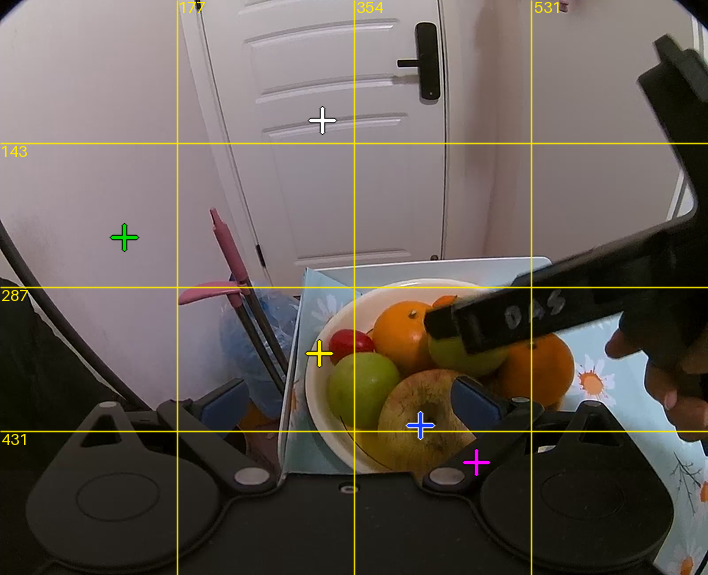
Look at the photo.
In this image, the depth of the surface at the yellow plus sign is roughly 26.8 centimetres.
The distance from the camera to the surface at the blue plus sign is 17.5 centimetres.
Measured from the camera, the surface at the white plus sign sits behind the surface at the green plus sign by 38.2 centimetres.
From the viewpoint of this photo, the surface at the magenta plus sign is 6.4 centimetres away.
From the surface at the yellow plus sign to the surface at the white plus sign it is 99.8 centimetres.
